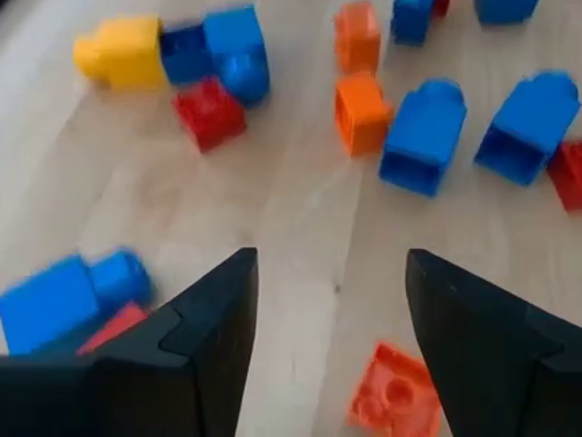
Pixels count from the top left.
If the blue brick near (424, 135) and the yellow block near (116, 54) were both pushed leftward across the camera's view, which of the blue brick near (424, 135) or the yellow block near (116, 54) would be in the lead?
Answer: The yellow block.
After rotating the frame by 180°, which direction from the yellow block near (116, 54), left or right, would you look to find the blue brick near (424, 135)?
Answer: Left.
